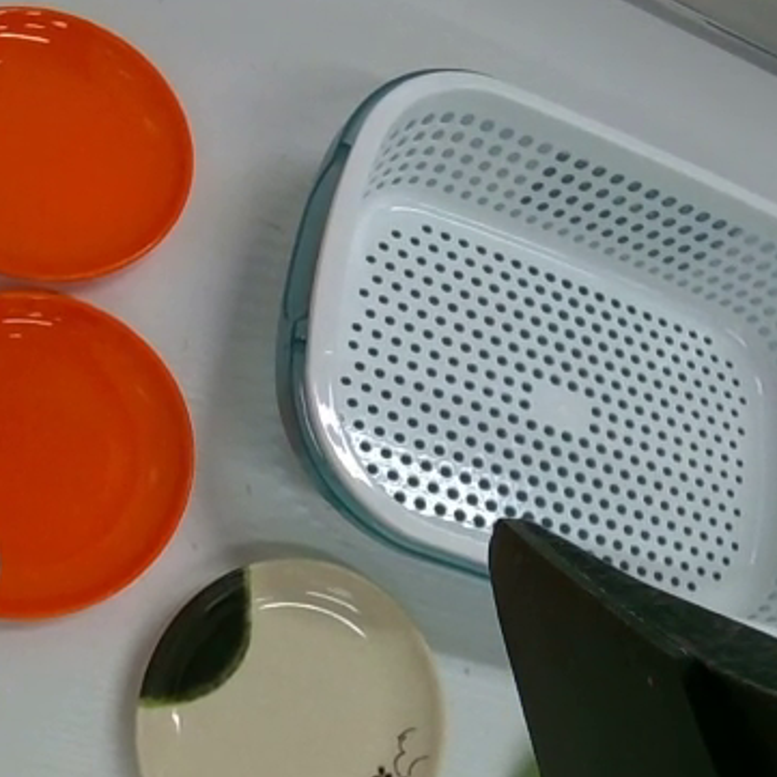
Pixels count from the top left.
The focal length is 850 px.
### the depth at the orange plate at (18, 412)?
a) 77.8 centimetres
b) 10.2 centimetres
c) 39.5 centimetres
d) 20.0 centimetres
c) 39.5 centimetres

### What lateral offset separates the white perforated bin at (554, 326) from the gripper's fingertips?
a) left by 17.6 centimetres
b) right by 17.6 centimetres
b) right by 17.6 centimetres

### What is the depth gap between the gripper fingertips and the white perforated bin, along the approach direction only?
a) 28.9 centimetres
b) 51.0 centimetres
a) 28.9 centimetres

### The orange plate at (18, 412) sideways from the fingers: how far?
a) left by 11.2 centimetres
b) right by 11.2 centimetres
a) left by 11.2 centimetres

